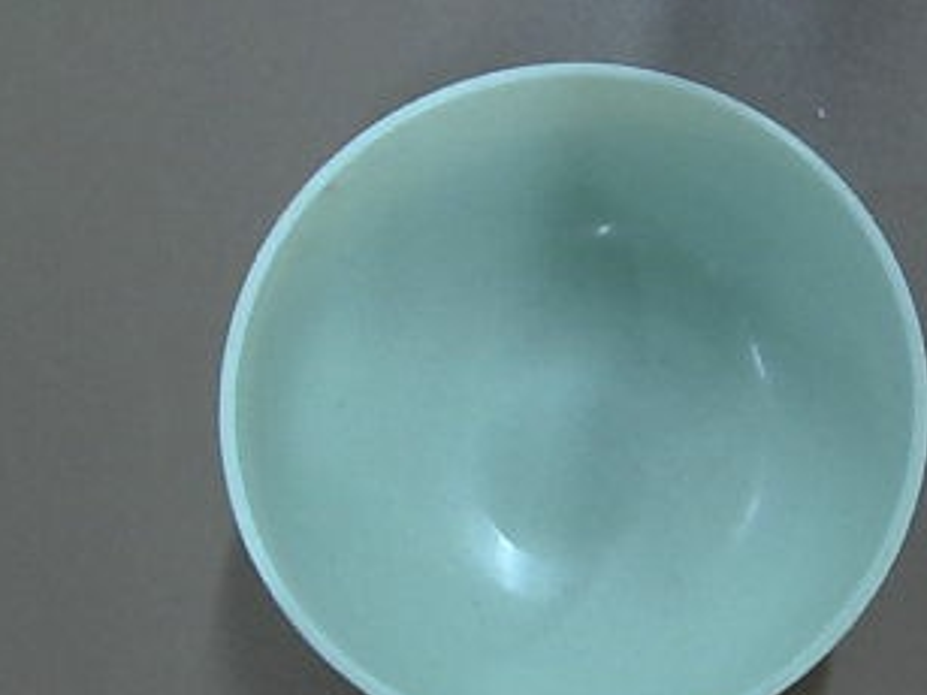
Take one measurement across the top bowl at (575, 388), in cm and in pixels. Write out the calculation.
Real size ≈ 13.4 cm
Opposite edges: (221, 409), (925, 409)
Size in the image = 925 - 221 = 704 px
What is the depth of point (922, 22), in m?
0.343
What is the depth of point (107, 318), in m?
0.325
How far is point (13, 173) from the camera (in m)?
0.332
